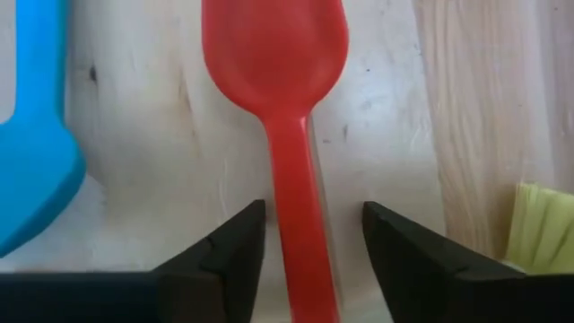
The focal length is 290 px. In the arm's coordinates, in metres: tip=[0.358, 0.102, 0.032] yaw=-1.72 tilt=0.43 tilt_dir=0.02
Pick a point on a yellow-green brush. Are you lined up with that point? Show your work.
Yellow-green brush: pixel (543, 225)
Going straight down, the gripper lands at: (316, 211)
Offset right in the picture ≈ 0.077 m
Offset up in the picture ≈ -0.004 m
Picture right, in the arm's axes = (cos(yaw), sin(yaw)) = (cos(-1.72), sin(-1.72)) = (-0.149, -0.989)
Picture up, in the arm's axes = (-sin(yaw), cos(yaw)) = (0.989, -0.149)
Move = offset right × picture right + offset up × picture up = 0.077 × (-0.149, -0.989) + (-0.004) × (0.989, -0.149) = (-0.015, -0.076) m
Goal = tip + move = (0.358, 0.102) + (-0.015, -0.076) = (0.343, 0.026) m
Distance to move = √((-0.015)² + (-0.076)²) = 0.077 m
Lined up (within 0.02 m)? 0.077 ≥ 0.02, so no
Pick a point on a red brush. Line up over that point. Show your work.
Red brush: pixel (296, 180)
Going straight down, the gripper lands at: (316, 211)
Offset right in the picture ≈ -0.008 m
Offset up in the picture ≈ 0.011 m
Picture right, in the arm's axes = (cos(yaw), sin(yaw)) = (cos(-1.72), sin(-1.72)) = (-0.149, -0.989)
Picture up, in the arm's axes = (-sin(yaw), cos(yaw)) = (0.989, -0.149)
Move = offset right × picture right + offset up × picture up = -0.008 × (-0.149, -0.989) + 0.011 × (0.989, -0.149) = (0.012, 0.006) m
Goal = tip + move = (0.358, 0.102) + (0.012, 0.006) = (0.370, 0.108) m
Distance to move = √(0.012² + 0.006²) = 0.013 m
Lined up to begin with (within 0.02 m)? 0.013 < 0.02, so yes
